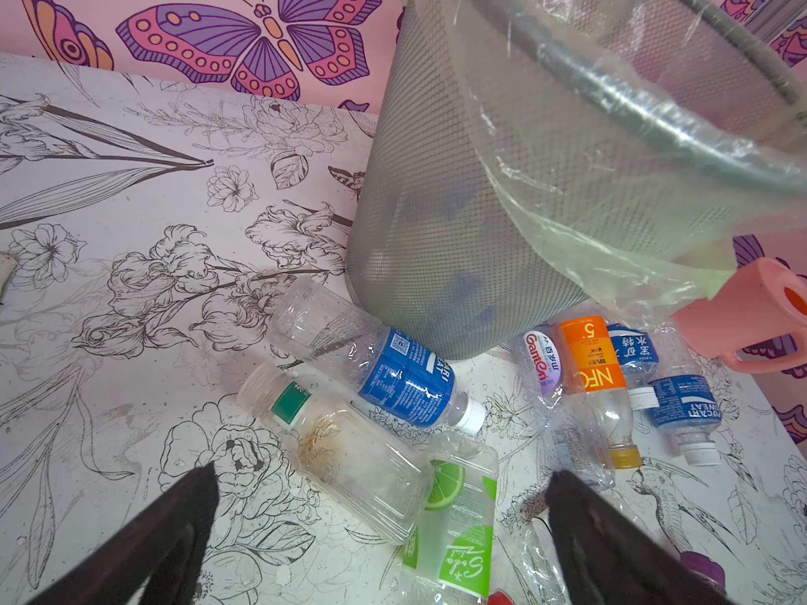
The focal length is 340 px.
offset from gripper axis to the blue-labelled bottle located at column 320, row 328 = left by 6.3 centimeters, then down by 9.3 centimeters
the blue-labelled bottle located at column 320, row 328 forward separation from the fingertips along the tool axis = 22.9 centimeters
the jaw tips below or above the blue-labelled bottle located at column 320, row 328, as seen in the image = below
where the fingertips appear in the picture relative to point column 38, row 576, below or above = above
